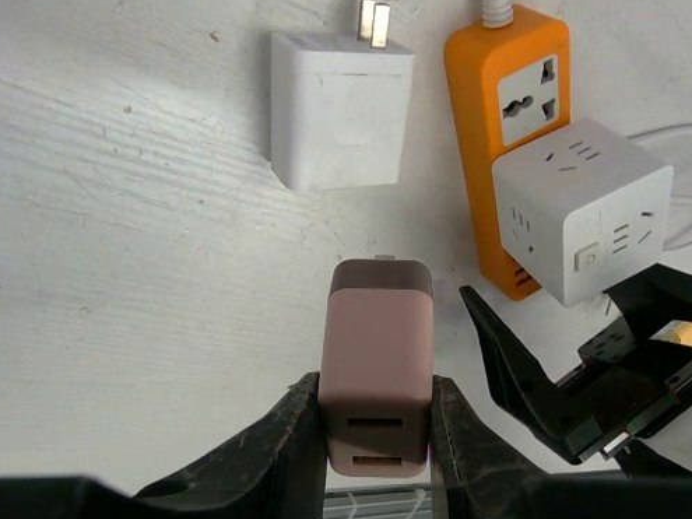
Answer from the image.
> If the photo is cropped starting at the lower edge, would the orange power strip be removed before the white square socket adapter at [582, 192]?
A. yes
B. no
B. no
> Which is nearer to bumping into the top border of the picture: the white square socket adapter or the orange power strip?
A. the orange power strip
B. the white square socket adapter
A. the orange power strip
